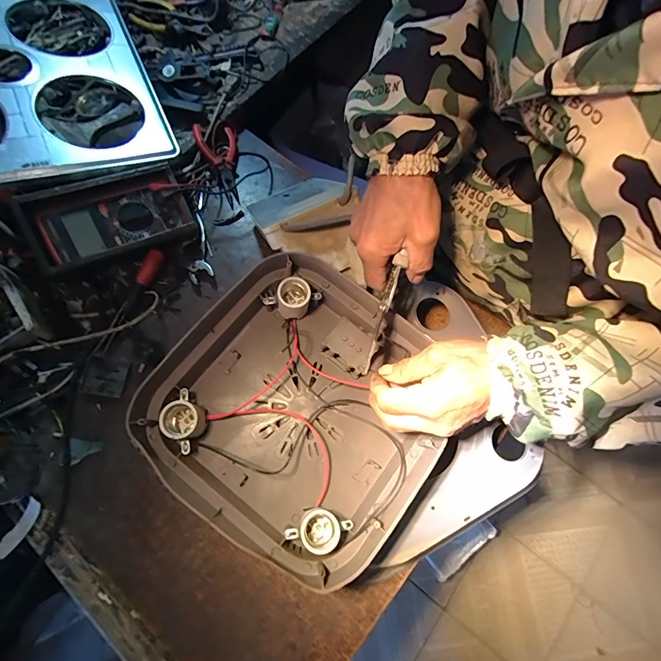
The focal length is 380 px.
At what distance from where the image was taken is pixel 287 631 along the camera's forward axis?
41.8 centimetres

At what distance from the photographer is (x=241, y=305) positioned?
0.412 meters

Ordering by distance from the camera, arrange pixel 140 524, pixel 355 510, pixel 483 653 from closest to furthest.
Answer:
pixel 355 510 → pixel 140 524 → pixel 483 653

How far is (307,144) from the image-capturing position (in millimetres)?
1428

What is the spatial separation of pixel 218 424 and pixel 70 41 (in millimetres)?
790

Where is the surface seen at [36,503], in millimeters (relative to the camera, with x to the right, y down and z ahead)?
(-364, 214, 466)

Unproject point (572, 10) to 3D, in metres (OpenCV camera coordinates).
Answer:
(0.126, -0.166, 0.195)

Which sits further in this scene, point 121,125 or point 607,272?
point 121,125

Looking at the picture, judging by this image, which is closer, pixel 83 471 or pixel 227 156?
pixel 83 471

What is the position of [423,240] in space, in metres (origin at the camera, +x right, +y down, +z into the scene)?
(0.082, -0.078, 0.330)

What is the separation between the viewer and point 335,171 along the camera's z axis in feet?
4.151

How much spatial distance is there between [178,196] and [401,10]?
14.63 inches

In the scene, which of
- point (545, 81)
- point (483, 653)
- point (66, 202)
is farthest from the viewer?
point (483, 653)

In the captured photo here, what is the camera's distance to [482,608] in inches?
41.97

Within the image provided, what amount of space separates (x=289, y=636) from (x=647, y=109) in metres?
0.545

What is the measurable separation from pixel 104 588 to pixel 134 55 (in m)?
0.766

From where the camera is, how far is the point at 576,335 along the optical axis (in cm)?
30.2

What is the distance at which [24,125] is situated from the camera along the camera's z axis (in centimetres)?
49.8

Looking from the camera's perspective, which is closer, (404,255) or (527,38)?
(527,38)

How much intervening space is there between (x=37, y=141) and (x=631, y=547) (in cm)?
170.3

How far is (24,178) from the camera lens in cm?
48.1

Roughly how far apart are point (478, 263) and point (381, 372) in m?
0.163

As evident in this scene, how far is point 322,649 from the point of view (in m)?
0.412
